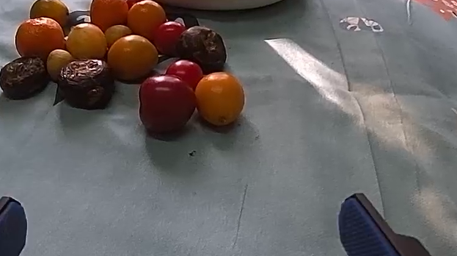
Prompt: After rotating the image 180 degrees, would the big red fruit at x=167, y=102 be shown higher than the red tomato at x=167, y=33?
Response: yes

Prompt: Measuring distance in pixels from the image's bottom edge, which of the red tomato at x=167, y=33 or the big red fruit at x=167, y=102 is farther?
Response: the red tomato

